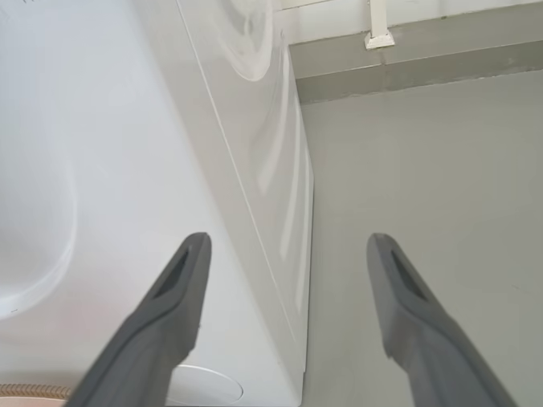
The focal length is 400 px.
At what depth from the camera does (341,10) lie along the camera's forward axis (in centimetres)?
91.7

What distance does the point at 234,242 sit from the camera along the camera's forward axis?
0.26 metres

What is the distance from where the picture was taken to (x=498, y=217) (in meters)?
0.57

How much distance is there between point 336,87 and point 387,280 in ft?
2.96

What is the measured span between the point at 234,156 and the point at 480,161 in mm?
559

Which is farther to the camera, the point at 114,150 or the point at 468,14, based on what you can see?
the point at 468,14

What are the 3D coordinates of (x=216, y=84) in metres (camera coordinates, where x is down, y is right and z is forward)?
(-0.075, -0.035, 0.246)

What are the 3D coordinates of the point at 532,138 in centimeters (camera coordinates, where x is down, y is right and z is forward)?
(-11.6, 46.7, 68.3)

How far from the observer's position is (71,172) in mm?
227

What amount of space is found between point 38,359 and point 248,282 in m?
0.26

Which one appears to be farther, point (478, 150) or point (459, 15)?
point (459, 15)

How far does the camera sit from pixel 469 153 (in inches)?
27.31

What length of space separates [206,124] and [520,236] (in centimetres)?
50.5

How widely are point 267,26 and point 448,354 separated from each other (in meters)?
0.41

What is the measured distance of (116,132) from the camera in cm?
20.1

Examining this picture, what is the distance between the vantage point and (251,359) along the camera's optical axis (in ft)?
1.15

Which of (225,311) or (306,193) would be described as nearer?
(225,311)

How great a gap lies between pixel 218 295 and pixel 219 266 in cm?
3.3

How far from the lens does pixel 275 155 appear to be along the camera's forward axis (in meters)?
0.40

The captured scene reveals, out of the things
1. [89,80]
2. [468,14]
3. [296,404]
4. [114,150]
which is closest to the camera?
[89,80]

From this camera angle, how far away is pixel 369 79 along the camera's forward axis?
899 mm

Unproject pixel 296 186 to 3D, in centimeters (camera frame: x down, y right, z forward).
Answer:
(-2.2, 3.4, 51.7)

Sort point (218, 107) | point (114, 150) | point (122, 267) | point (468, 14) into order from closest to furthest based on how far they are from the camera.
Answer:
point (114, 150) < point (218, 107) < point (122, 267) < point (468, 14)
